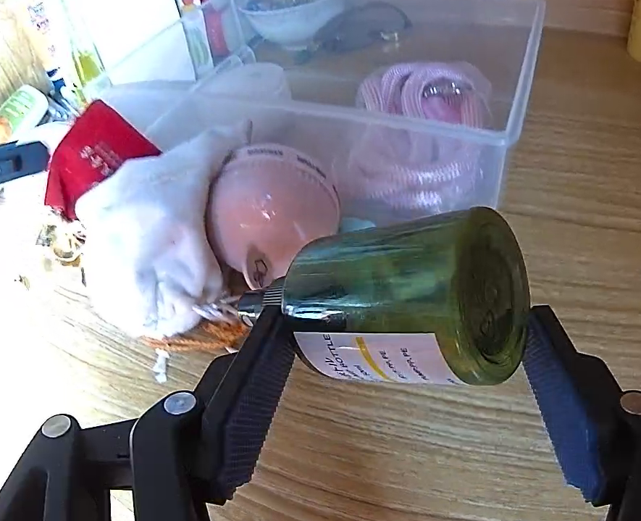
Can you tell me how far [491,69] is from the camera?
0.274 m

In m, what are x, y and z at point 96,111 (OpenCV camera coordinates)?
(-0.126, -0.075, 0.214)

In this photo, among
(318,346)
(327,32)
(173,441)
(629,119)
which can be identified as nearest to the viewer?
(173,441)

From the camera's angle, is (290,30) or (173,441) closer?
(173,441)

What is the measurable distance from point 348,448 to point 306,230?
90 millimetres

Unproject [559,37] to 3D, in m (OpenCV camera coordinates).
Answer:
(0.211, -0.200, 0.325)

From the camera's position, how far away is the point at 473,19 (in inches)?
9.89

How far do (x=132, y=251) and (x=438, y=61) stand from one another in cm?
24.4

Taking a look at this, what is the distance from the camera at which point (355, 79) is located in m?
0.326

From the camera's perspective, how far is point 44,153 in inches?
8.32

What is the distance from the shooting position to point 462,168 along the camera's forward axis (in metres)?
0.166

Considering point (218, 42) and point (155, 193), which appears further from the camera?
point (218, 42)

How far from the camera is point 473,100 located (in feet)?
0.776

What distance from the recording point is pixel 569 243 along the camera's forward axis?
0.195 meters

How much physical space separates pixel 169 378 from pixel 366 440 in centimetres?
9.5

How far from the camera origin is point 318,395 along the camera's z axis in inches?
7.04

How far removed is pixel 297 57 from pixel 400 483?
13.00 inches

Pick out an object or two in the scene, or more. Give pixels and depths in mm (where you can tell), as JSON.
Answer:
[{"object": "pink cord", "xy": [426, 100]}, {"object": "dark green bottle", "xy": [412, 296], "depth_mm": 93}, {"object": "bin", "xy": [506, 129]}]
